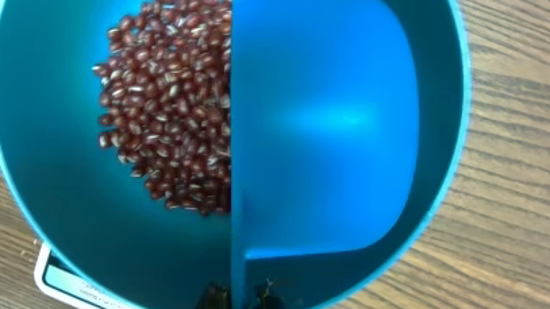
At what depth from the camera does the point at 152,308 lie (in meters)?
0.16

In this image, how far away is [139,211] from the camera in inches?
7.80

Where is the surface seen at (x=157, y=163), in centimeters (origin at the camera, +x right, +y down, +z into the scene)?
(-5.6, 0.4, 20.5)

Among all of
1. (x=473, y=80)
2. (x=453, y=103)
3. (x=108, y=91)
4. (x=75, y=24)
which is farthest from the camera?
(x=473, y=80)

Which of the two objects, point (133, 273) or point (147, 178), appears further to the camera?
point (147, 178)

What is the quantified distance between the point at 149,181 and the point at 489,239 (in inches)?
7.73

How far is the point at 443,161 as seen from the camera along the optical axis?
6.08 inches

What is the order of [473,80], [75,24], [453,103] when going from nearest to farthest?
[453,103]
[75,24]
[473,80]

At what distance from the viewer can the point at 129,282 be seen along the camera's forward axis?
0.16 metres

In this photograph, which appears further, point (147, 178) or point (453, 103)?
point (147, 178)

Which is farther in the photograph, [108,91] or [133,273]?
[108,91]

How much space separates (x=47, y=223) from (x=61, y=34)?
0.07m

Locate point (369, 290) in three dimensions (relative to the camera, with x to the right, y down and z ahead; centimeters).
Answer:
(5.6, 8.1, 26.4)

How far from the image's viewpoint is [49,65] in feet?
0.56

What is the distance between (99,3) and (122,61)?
0.03 metres

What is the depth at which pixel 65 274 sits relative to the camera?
243 millimetres

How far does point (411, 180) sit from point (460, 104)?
0.03 meters

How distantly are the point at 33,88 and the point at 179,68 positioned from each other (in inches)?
2.47

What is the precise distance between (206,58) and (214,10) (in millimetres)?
23

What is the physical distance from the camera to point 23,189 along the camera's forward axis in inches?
6.02

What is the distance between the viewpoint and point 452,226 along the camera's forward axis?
0.853ft

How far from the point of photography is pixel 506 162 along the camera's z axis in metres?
0.26

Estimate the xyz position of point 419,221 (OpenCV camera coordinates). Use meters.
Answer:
(0.049, 0.023, 0.153)
